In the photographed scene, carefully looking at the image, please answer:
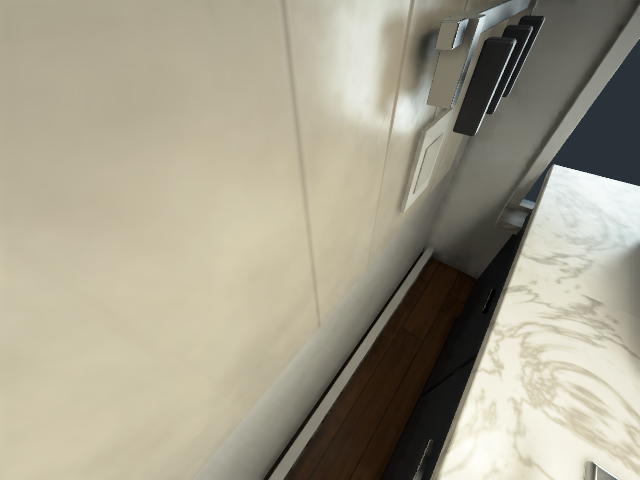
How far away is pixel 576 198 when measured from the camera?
88.9cm

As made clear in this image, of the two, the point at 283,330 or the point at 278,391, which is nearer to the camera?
the point at 283,330

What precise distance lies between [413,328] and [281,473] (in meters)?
0.990

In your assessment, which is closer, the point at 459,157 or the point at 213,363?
the point at 213,363

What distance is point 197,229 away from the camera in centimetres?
20.9

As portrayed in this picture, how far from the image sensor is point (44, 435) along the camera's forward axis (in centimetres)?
18.6

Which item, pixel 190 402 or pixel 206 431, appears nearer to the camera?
pixel 190 402

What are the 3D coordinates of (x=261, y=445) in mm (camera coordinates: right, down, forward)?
(-194, 681, 809)

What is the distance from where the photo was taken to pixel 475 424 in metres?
0.470

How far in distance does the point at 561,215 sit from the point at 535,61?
61.5cm

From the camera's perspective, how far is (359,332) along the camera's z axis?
1334 mm

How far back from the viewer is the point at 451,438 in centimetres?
46.0

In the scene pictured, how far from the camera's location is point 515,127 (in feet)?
3.604

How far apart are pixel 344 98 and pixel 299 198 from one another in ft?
0.415

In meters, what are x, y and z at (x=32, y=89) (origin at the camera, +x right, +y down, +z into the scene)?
(-0.129, -0.068, 0.110)

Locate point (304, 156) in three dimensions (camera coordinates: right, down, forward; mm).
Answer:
(-17, -94, 275)

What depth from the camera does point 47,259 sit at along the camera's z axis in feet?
0.461

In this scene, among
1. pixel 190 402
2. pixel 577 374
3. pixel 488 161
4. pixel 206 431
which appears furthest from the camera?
pixel 488 161

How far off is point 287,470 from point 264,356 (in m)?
0.981

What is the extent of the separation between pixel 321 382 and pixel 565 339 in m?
0.906

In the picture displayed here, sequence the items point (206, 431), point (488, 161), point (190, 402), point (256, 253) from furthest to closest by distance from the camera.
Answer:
point (488, 161) > point (206, 431) > point (190, 402) > point (256, 253)

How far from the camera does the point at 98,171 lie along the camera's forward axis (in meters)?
0.141

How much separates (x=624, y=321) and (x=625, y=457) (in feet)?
1.025
